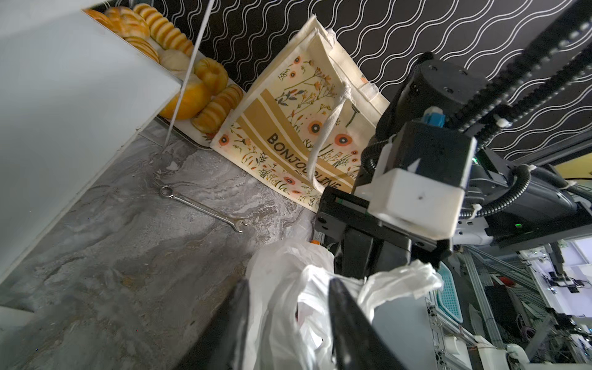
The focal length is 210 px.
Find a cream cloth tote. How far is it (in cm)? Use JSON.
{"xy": [288, 128], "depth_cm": 39.6}
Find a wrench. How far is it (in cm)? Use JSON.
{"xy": [202, 208], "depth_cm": 41.3}
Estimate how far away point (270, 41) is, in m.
0.545
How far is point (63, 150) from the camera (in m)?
0.195
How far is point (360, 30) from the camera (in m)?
0.471
